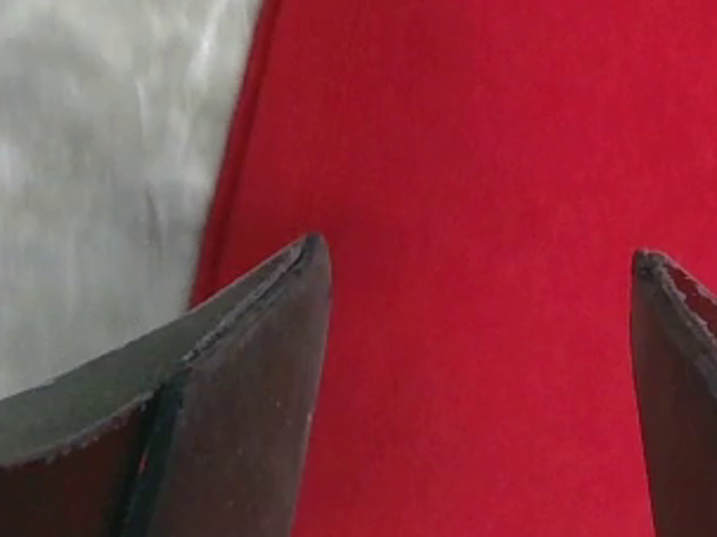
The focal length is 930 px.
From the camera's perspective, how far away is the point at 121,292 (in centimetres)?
22.2

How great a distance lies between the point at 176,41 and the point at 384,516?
14.1 centimetres

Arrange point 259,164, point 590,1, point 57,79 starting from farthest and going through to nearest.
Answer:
1. point 590,1
2. point 259,164
3. point 57,79

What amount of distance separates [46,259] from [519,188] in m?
0.123

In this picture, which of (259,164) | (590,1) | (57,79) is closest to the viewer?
(57,79)

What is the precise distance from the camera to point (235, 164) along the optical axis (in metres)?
0.224

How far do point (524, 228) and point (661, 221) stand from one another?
0.055 meters

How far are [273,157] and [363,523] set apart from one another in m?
0.106

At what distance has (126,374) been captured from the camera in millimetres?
98

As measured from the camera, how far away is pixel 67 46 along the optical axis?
0.202 metres

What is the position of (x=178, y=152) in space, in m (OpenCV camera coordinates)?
(-0.040, -0.027, 0.219)

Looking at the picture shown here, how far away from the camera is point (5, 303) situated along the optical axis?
0.695 feet

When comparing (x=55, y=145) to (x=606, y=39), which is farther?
(x=606, y=39)

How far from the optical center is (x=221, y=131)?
0.221m

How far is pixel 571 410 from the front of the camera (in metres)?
0.291

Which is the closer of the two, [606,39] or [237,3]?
[237,3]

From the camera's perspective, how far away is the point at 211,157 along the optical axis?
8.74 inches

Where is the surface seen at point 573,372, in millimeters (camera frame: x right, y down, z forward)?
(67, 32, 288)

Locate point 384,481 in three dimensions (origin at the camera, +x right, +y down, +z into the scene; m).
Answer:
(0.008, 0.058, 0.265)

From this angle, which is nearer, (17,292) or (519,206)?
(17,292)

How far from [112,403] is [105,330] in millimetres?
137

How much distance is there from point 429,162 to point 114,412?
16.9 cm

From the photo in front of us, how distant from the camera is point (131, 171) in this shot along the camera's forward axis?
215 mm
